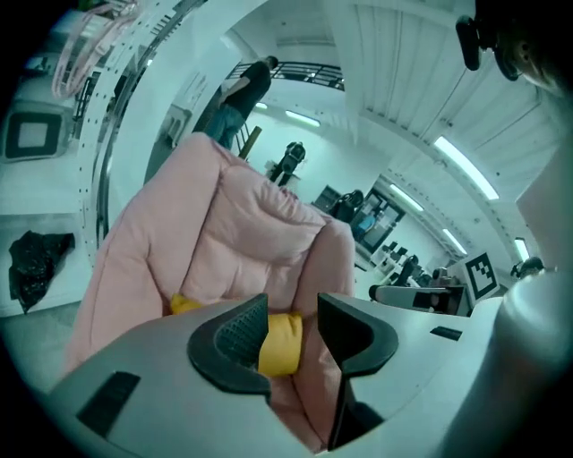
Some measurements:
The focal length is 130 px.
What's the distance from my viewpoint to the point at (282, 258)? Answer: 418mm, roughly.
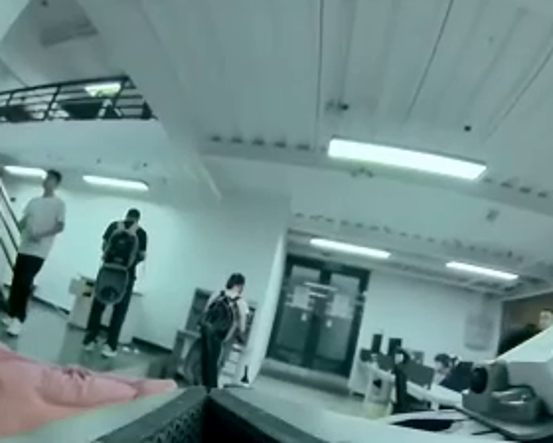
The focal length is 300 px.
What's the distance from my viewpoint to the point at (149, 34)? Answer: 1910mm, roughly.
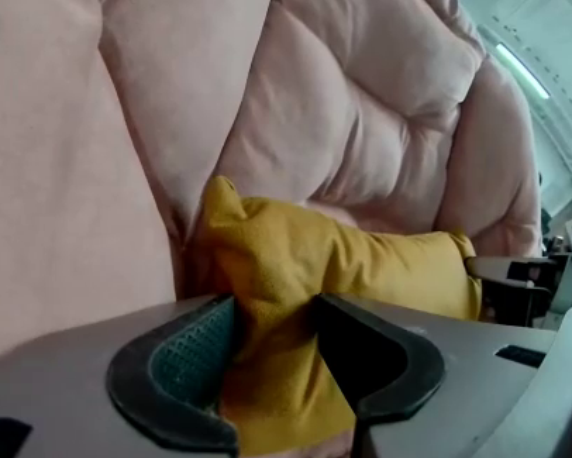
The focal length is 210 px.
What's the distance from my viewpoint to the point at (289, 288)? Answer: 97mm, roughly.
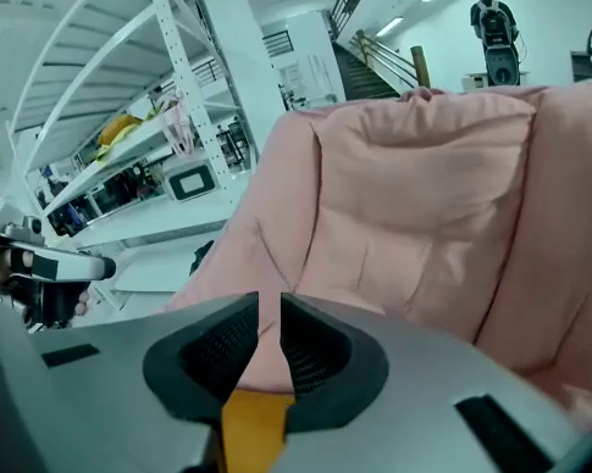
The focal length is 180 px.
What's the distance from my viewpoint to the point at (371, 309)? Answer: 342mm, roughly.
